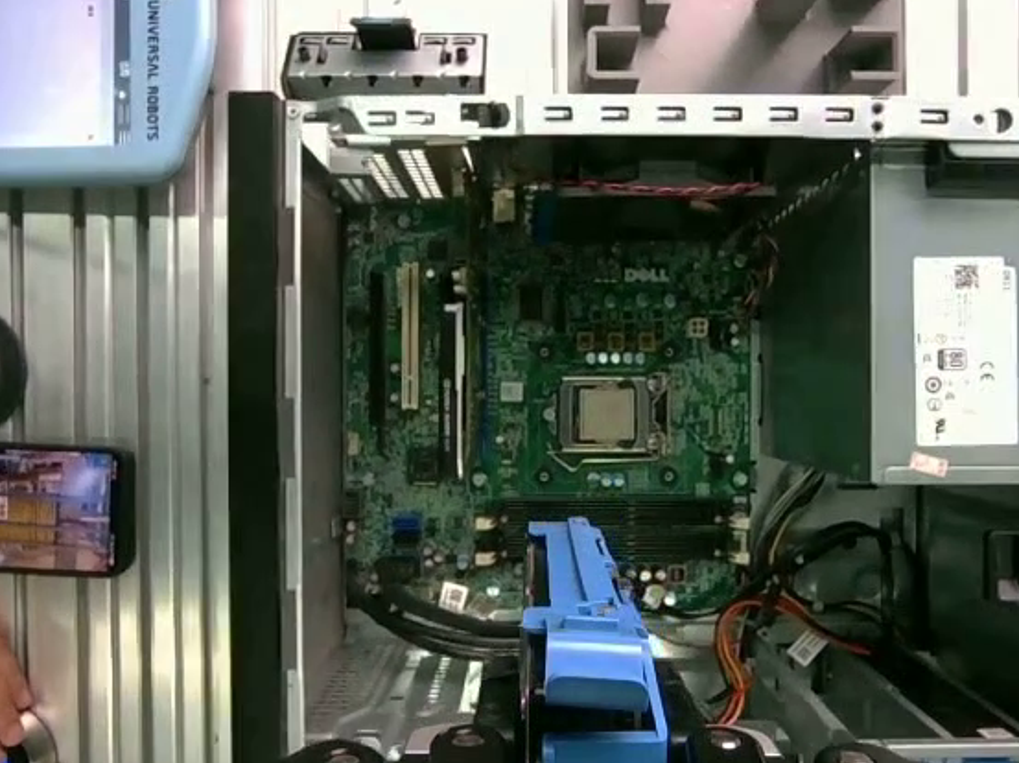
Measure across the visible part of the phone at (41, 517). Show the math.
Real size ≈ 7.8 cm
Edge pixels: (41, 446), (41, 574)
Size in the image = 574 - 446 = 128 px
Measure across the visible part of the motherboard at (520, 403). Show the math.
Real size ≈ 24.5 cm
Edge pixels: (347, 403), (752, 403)
Size in the image = 752 - 347 = 405 px
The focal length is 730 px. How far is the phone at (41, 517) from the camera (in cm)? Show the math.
Distance from the camera = focal length × real size / size in the image = 730 × 7.8 / 128 = 44.5 cm
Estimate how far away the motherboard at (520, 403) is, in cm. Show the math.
Distance from the camera = focal length × real size / size in the image = 730 × 24.5 / 405 = 44.2 cm
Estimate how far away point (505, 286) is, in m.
0.439
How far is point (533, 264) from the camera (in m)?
0.440
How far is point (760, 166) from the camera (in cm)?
30.4
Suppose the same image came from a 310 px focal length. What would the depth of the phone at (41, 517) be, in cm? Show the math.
Distance from the camera = focal length × real size / size in the image = 310 × 7.8 / 128 = 18.9 cm
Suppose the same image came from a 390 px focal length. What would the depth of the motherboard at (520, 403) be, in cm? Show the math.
Distance from the camera = focal length × real size / size in the image = 390 × 24.5 / 405 = 23.6 cm
